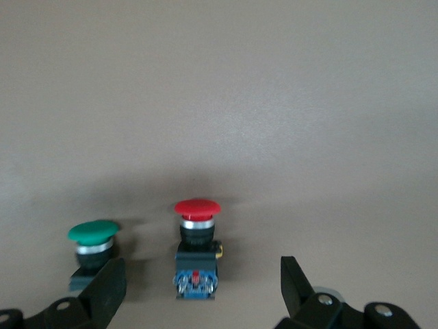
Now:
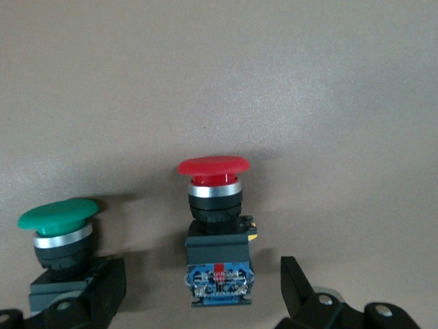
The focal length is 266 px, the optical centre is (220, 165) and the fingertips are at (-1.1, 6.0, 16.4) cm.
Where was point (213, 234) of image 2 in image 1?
[193, 251]
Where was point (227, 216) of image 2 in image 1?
[203, 241]
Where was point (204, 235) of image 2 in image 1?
[187, 252]
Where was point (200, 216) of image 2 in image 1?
[186, 240]
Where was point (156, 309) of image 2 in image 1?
[151, 300]
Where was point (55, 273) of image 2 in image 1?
[87, 271]
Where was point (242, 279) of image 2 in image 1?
[210, 282]
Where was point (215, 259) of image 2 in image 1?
[193, 267]
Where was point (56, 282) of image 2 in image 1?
[86, 276]
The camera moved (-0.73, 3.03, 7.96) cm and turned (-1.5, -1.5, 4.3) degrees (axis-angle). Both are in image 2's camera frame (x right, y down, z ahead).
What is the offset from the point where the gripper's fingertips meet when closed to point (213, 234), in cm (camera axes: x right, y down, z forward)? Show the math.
Match in image 1: (193, 251)
Lens distortion: small
Corrected for the turn = (193, 251) rotated by (1.5, 1.5, -4.3) degrees = (206, 245)
Shift in y = 245 − 234 = 11 px
Pixels from centre = 245 − 165 = 80 px
Depth = (focal length × move down − pixels from centre × move ahead) ÷ shift = (266 × 3.03 − 80 × 7.96) ÷ 11 = (805.98 − 636.8) ÷ 11 = 169.18 ÷ 11 = 15.4 cm
Right of the camera = (x − centre x) × depth ÷ focal length = (213 − 220) × 15.4 ÷ 266 = -0.4 cm
Down from the camera = (y − centre y) × depth ÷ focal length = (234 − 165) × 15.4 ÷ 266 = 4.0 cm
Offset = (right, down, depth) − fingertips = (-0.4, 4.0, 15.4) − (-1.1, 6.0, 16.4) = (0.7, -2.0, -1.0) cm
If I closed now, would that point be between the fingertips? no
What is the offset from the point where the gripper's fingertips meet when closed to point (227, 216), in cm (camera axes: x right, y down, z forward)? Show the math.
Match in image 1: (203, 241)
Lens distortion: small, but the point shifts too little to triangulate reliably
Depth by eye ≈ 14.4 cm
Right of the camera = (x − centre x) × depth ÷ focal length = (227 − 220) × 14.4 ÷ 266 = 0.4 cm
Down from the camera = (y − centre y) × depth ÷ focal length = (216 − 165) × 14.4 ÷ 266 = 2.8 cm
Offset = (right, down, depth) − fingertips = (0.4, 2.8, 14.4) − (-1.1, 6.0, 16.4) = (1.5, -3.2, -2.0) cm
If I closed now, would that point be between the fingertips? no
